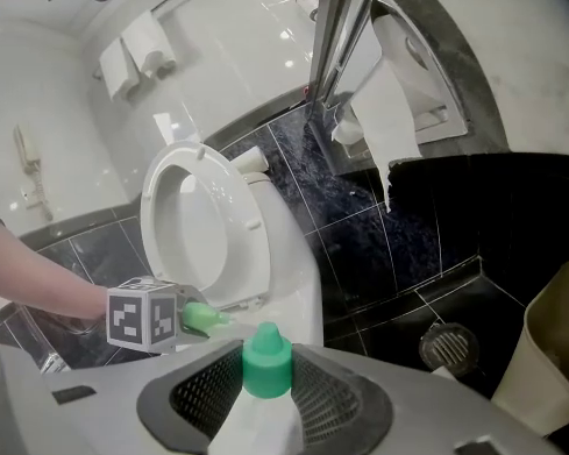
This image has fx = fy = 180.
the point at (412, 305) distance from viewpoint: 24 inches
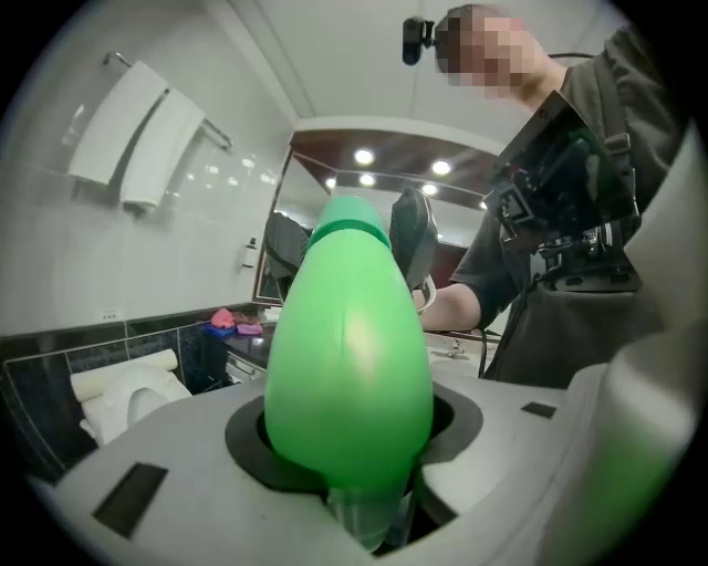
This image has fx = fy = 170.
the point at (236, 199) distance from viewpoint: 27 inches
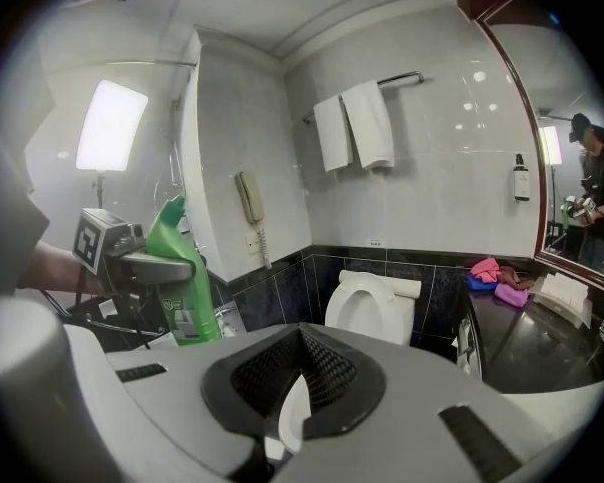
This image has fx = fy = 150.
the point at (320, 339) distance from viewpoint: 3 inches
